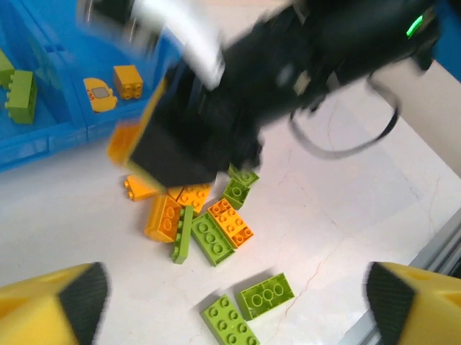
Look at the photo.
Prompt: In this photo, with respect to the studded orange block at (x=166, y=211), does the green lego at (x=264, y=296) appear left or right?
[A] left
[B] right
Response: [B]

Prompt: quick one: gripper goes right, does it move away from the green brick at (x=209, y=236)?
[A] No
[B] Yes
Response: [B]

Prompt: Gripper should close in on the green lego at (x=264, y=296). Down or up in the image?
[A] down
[B] up
Response: [A]

Prompt: To be placed on the green lego at (x=264, y=296), does the studded orange block at (x=166, y=211) have to go down or up in the frame?
[A] down
[B] up
Response: [A]

